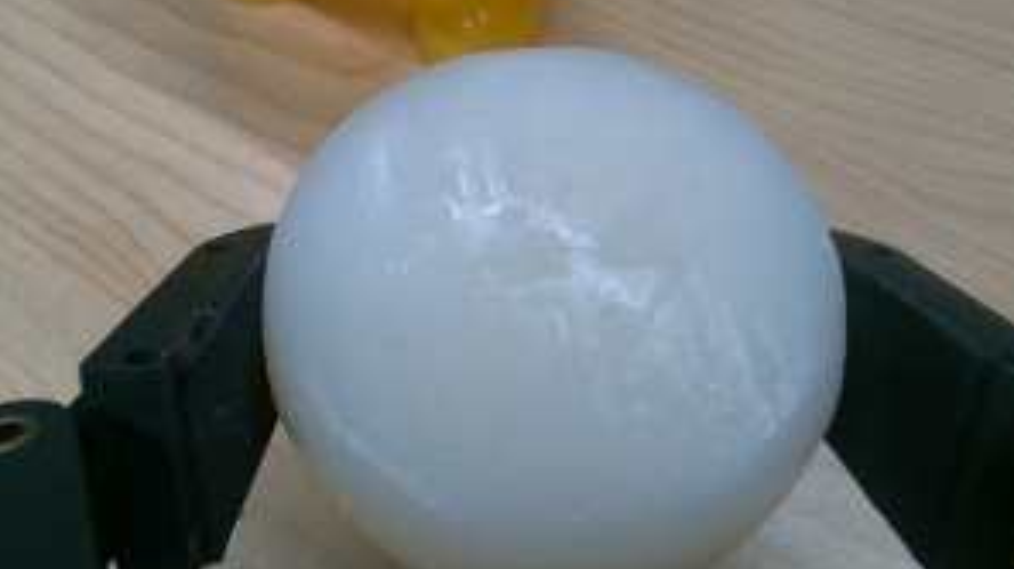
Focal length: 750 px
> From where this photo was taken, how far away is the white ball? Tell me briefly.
2.9 inches, roughly.
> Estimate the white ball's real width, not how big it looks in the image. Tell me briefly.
Probably around 2.3 inches.
